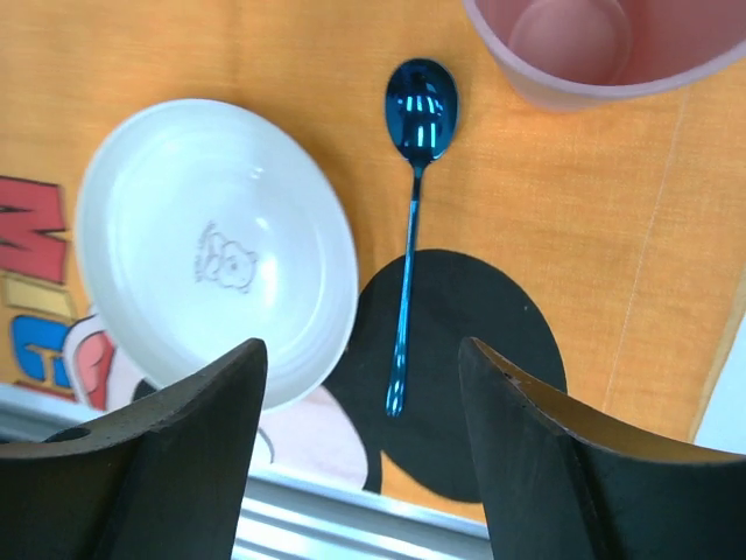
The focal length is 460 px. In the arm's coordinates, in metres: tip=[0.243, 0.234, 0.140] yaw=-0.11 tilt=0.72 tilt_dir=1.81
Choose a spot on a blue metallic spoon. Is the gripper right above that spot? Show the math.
Blue metallic spoon: at (408, 233)
Where the gripper would land: (426, 277)
Error right in the picture: about -0.011 m
Error up in the picture: about 0.026 m
Picture right, in the arm's axes = (cos(yaw), sin(yaw)) = (cos(-0.11), sin(-0.11)) = (0.994, -0.110)
Picture up, in the arm's axes = (-sin(yaw), cos(yaw)) = (0.110, 0.994)
Move = error right * picture right + error up * picture up = -0.011 * (0.994, -0.110) + 0.026 * (0.110, 0.994) = (-0.008, 0.027) m
Goal = tip + move = (0.243, 0.234) + (-0.008, 0.027) = (0.235, 0.261) m
Distance to move = sqrt((-0.008)^2 + 0.027^2) = 0.028 m
Lined up (within 0.02 m)? 0.028 >= 0.02, so no
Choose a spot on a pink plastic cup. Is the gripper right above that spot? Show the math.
Pink plastic cup: at (583, 47)
Where the gripper would land: (426, 277)
Error right in the picture: about 0.073 m
Error up in the picture: about 0.120 m
Picture right, in the arm's axes = (cos(yaw), sin(yaw)) = (cos(-0.11), sin(-0.11)) = (0.994, -0.110)
Picture up, in the arm's axes = (-sin(yaw), cos(yaw)) = (0.110, 0.994)
Move = error right * picture right + error up * picture up = 0.073 * (0.994, -0.110) + 0.120 * (0.110, 0.994) = (0.086, 0.111) m
Goal = tip + move = (0.243, 0.234) + (0.086, 0.111) = (0.329, 0.345) m
Distance to move = sqrt(0.086^2 + 0.111^2) = 0.140 m
Lined up (within 0.02 m)? 0.140 >= 0.02, so no
